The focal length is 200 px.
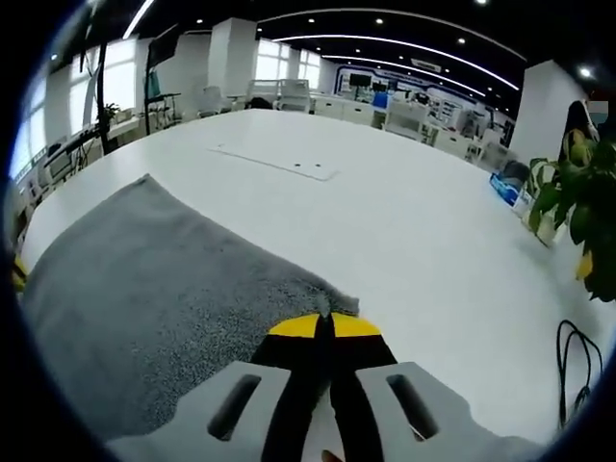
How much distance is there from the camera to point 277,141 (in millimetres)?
424

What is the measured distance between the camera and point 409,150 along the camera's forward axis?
52.9cm

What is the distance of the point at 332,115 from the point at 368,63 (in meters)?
4.599

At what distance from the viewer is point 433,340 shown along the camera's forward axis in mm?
114

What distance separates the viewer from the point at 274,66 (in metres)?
4.323

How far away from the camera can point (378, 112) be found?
2.195 m

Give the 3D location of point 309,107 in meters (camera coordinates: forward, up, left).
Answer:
(2.439, 1.584, 0.137)

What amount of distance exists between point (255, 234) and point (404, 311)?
0.472ft

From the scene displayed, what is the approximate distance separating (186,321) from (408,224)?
236 millimetres

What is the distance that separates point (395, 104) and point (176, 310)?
2742mm

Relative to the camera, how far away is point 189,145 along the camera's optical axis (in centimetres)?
38.3

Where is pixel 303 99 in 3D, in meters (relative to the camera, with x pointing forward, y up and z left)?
(2.396, 1.693, 0.216)

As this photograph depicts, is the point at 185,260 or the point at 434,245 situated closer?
the point at 185,260

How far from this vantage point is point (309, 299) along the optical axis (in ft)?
0.409

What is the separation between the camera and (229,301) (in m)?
0.115

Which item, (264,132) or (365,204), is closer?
(365,204)

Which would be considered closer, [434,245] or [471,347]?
[471,347]
